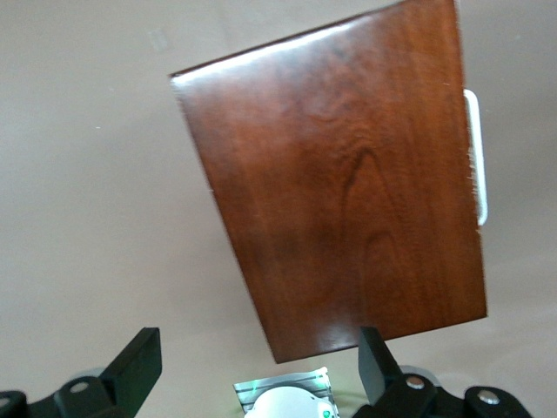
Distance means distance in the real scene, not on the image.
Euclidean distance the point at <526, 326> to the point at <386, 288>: 17.7 inches.
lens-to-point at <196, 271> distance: 23.7 inches.
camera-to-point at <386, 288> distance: 14.7 inches.
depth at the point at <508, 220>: 22.2 inches.
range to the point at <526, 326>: 24.8 inches.
